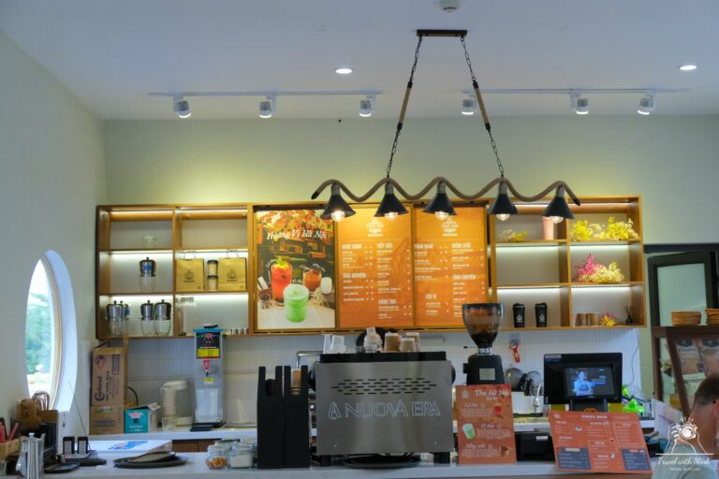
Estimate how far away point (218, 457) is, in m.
4.544
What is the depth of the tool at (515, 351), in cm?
679.0
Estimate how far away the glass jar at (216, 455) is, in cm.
460.0
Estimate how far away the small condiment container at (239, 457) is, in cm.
460.1
